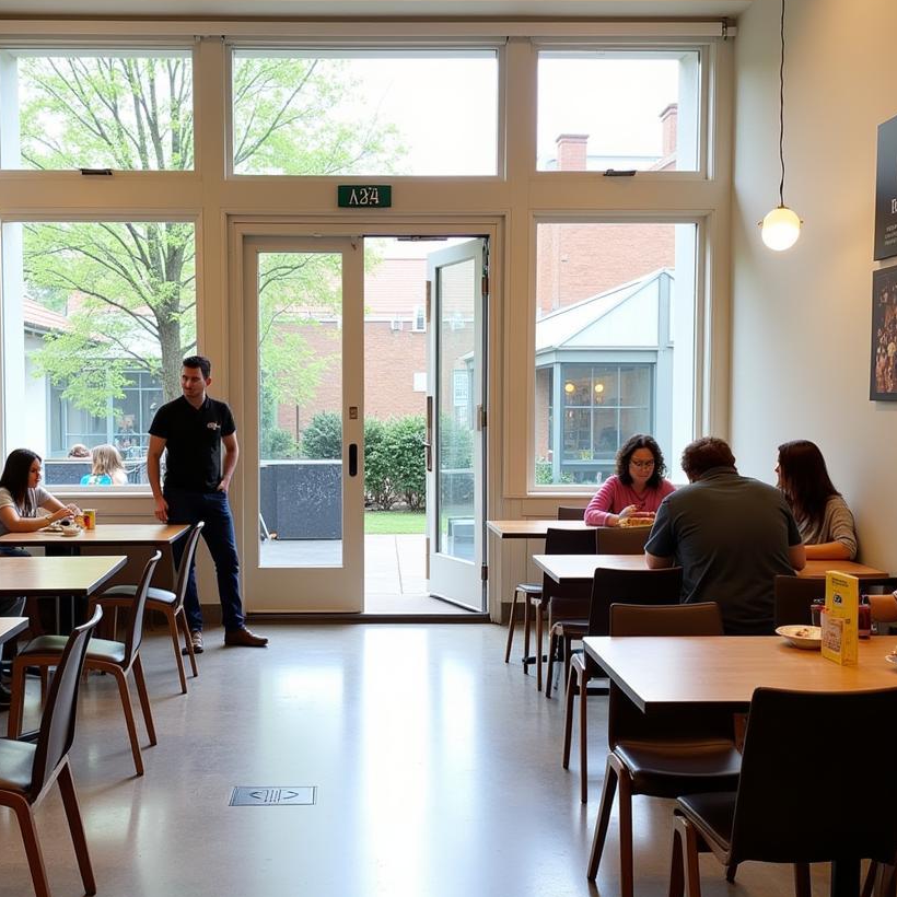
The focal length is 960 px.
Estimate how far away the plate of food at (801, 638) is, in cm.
283.7
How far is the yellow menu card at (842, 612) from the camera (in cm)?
262.5
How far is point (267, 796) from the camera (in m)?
3.602
